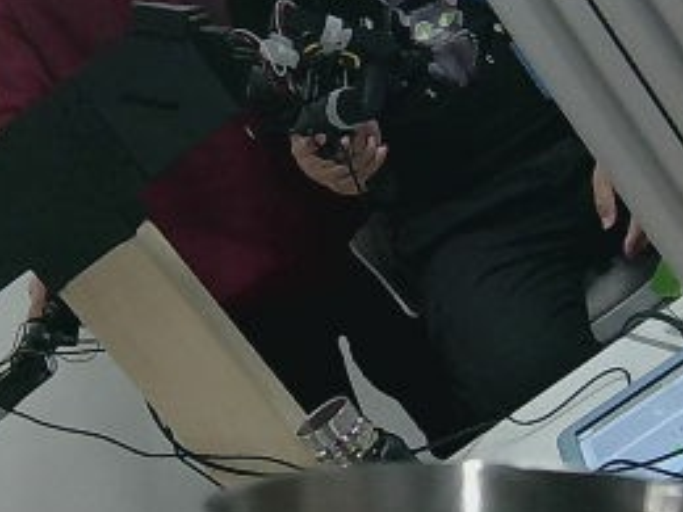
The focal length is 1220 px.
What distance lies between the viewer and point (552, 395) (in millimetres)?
1241

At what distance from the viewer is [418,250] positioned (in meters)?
1.55

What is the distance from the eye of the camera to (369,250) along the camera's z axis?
1654 millimetres

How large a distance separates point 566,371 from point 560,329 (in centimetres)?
6.2

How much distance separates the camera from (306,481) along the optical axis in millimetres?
328

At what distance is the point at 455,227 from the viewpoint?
1520 millimetres

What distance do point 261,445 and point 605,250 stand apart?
54.1 cm

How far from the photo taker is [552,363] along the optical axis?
1328mm

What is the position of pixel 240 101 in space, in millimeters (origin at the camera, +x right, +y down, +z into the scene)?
(-92, -141, 1115)

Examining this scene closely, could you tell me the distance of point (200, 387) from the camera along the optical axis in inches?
46.00

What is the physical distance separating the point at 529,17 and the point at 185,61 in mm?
653

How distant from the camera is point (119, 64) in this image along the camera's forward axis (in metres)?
1.10

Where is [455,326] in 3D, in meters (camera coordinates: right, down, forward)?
(0.132, 0.082, 1.410)

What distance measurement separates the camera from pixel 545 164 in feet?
4.91

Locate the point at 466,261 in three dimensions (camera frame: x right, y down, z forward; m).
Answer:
(0.150, 0.007, 1.470)

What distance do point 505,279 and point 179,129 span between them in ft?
1.58
